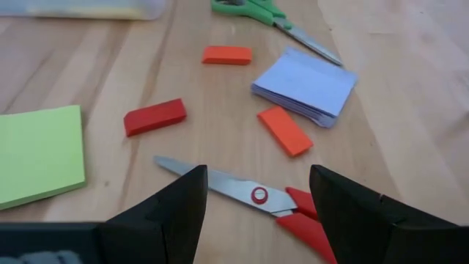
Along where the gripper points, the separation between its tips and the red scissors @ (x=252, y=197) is 3.3 cm.
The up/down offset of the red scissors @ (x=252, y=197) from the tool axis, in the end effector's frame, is 3.6 cm down.
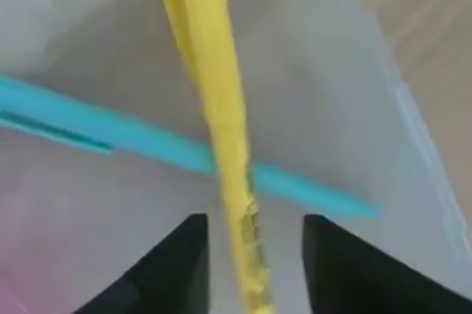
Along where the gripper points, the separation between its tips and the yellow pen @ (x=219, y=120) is 2.0 cm.
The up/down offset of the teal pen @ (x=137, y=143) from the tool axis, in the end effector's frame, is 1.0 cm up.
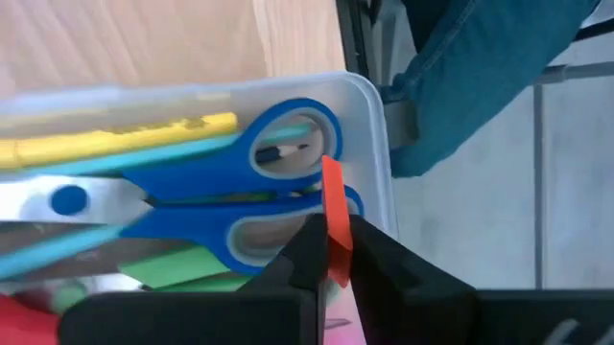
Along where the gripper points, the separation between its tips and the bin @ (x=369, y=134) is 4.2 cm.
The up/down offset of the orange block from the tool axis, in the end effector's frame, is 0.9 cm up.
